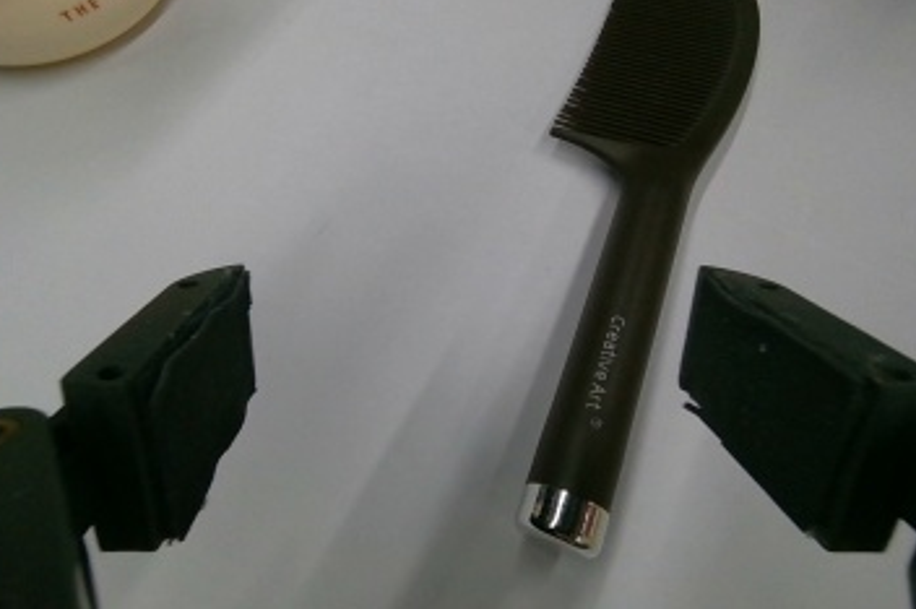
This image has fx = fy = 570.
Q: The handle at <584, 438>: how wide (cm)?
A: 1.8
